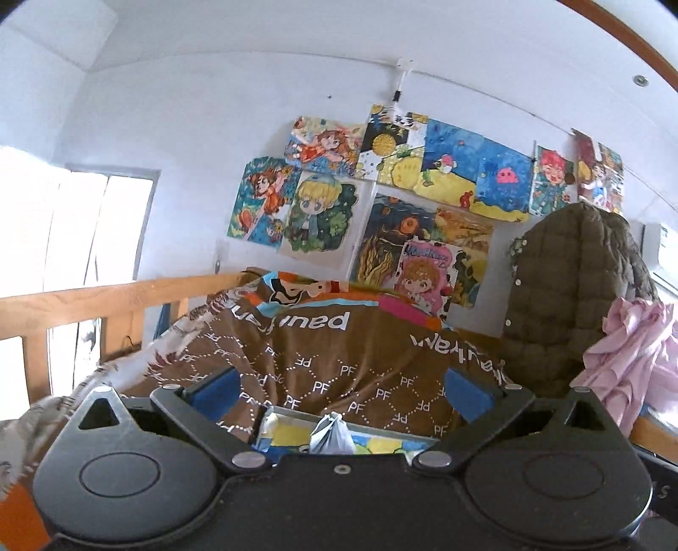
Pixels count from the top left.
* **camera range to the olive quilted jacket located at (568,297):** 0.788 m
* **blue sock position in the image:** not in view
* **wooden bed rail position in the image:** (106,301)
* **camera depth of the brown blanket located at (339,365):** 0.720 m
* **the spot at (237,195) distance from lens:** 1.298 m
